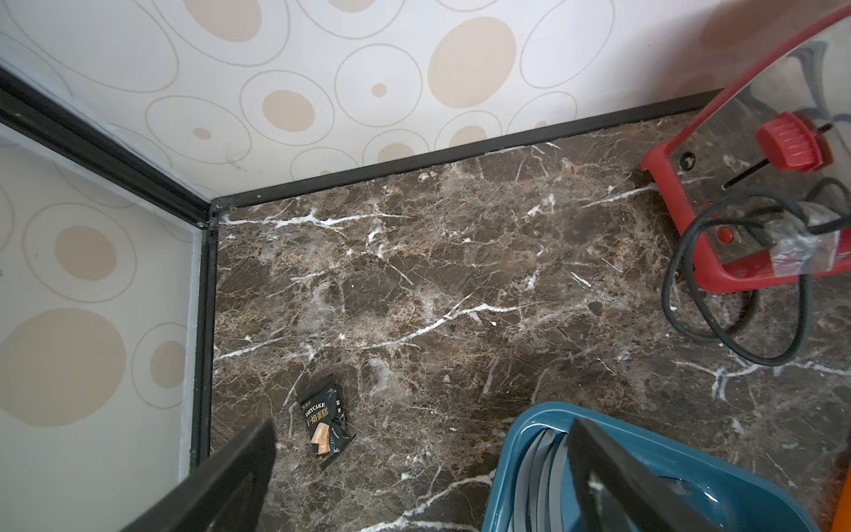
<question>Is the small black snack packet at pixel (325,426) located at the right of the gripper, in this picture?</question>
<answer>no</answer>
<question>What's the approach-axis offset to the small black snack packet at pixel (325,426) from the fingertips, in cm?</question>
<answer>15.4</answer>
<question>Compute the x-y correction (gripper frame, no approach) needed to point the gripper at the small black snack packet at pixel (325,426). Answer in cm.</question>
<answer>10.6 left and 20.6 down</answer>
